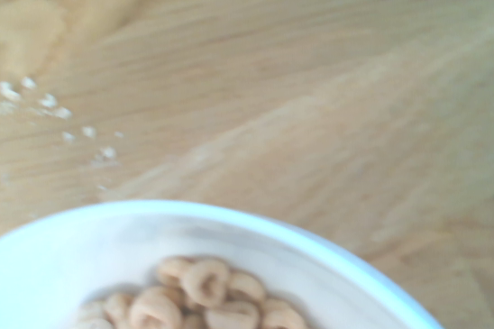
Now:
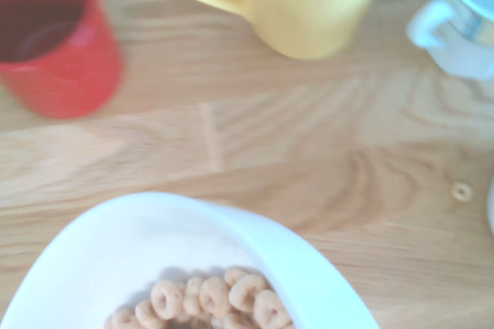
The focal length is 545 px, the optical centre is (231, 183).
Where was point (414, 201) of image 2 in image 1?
out of view
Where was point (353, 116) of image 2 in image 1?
out of view
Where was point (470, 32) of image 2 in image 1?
out of view
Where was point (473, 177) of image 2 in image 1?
out of view
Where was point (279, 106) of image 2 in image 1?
out of view
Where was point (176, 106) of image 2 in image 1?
out of view
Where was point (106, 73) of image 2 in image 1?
out of view
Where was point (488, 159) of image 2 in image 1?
out of view
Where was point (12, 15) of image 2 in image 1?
out of view
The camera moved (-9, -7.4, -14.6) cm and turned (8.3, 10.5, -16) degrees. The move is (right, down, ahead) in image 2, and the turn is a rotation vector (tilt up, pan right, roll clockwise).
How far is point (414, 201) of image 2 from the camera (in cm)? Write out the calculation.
In image 1: out of view, so can't triangulate
Depth by eye ≈ 34.2 cm
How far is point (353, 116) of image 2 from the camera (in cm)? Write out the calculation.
In image 1: out of view, so can't triangulate
Depth by eye ≈ 35.9 cm
